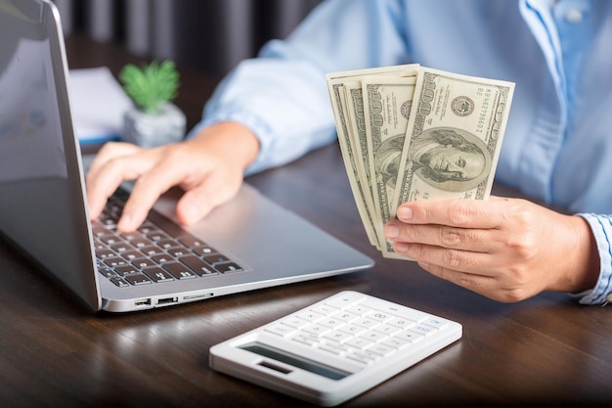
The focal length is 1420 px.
Prompt: closer one? the white paper document / the white calculator
Response: the white calculator

Prompt: Hey, how wide's the hundred dollar bill at (452, 136) (centimetres)?
Response: around 6.9 cm

Prompt: Actual length of the white calculator, please. Use centimetres.
Response: around 17.0 cm

Prompt: i need the depth for the hundred dollar bill at (452, 136)
Use centimetres.
Response: around 105.4 cm

Prompt: How far away from the viewer does the laptop keyboard sit (centimetres)?
Response: around 109.6 cm

